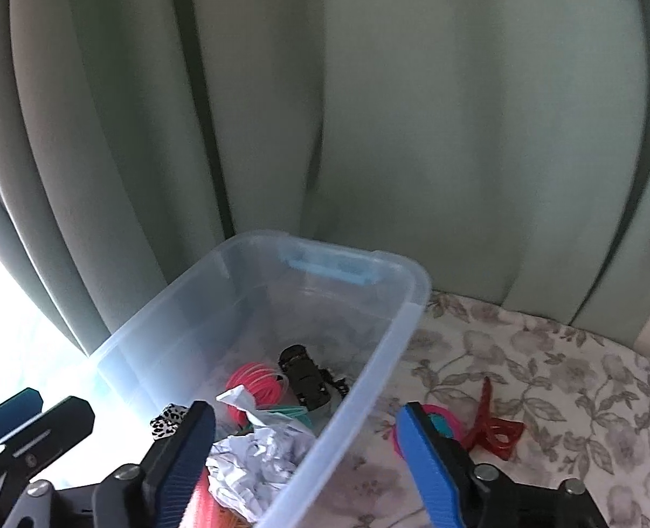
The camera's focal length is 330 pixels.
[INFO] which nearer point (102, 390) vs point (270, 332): point (102, 390)
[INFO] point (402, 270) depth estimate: 257 millimetres
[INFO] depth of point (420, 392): 334 millimetres
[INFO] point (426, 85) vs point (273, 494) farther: point (426, 85)
